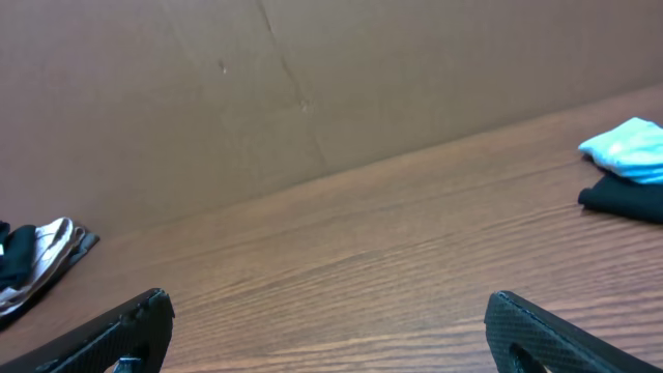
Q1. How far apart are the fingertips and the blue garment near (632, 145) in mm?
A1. 429 mm

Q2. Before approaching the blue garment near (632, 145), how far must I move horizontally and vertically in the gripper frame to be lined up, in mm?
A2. right: 326 mm and down: 39 mm

